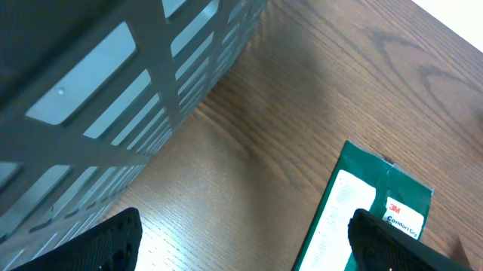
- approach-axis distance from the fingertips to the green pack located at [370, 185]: 176 millimetres
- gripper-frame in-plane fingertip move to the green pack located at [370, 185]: 159 millimetres to the right; 118 millimetres down
